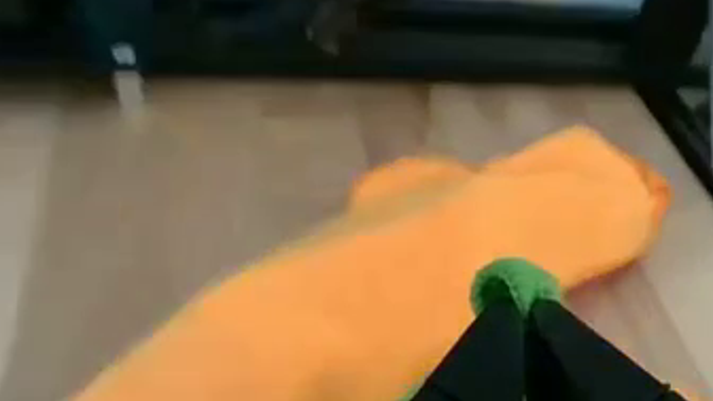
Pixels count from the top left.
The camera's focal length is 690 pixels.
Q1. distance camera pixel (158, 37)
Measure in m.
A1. 0.363

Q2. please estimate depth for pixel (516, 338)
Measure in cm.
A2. 8.6

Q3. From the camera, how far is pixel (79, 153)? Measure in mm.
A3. 330

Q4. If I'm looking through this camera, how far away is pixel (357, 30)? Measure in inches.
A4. 15.0

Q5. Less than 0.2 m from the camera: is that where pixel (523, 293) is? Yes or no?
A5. Yes.

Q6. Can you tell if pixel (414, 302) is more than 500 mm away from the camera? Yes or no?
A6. No.

